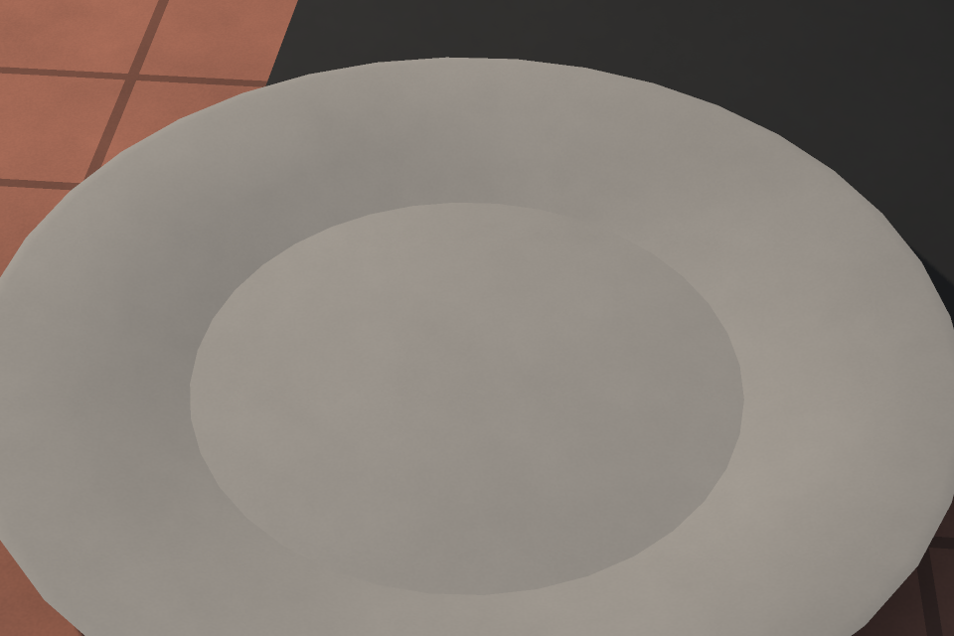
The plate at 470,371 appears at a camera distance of 418mm.
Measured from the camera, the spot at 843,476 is 381mm away.
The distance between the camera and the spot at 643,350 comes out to 424mm.
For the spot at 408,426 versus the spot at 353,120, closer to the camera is the spot at 408,426.
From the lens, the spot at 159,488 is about 382mm away.
